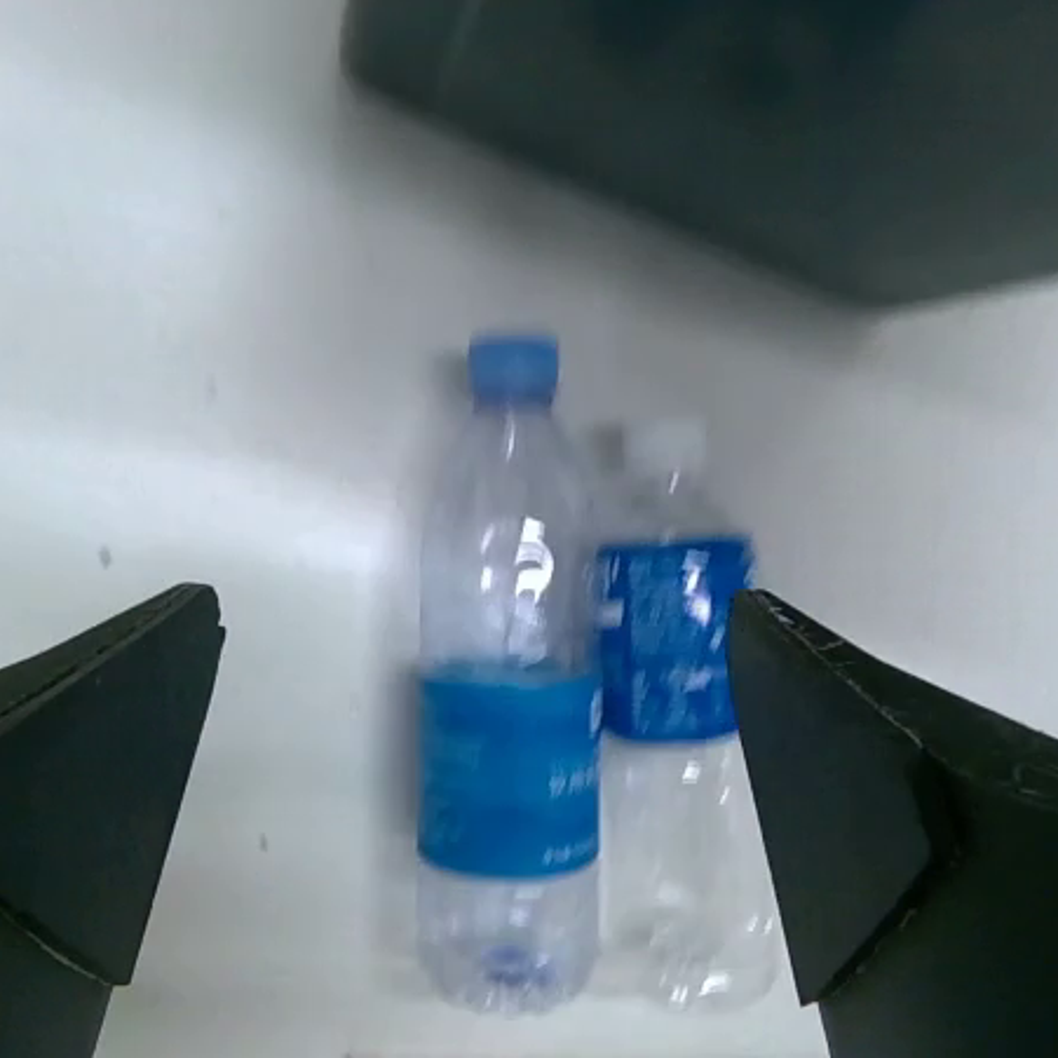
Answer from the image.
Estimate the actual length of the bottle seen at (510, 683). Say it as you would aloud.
twenty-three centimetres
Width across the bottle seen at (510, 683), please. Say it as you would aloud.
six centimetres
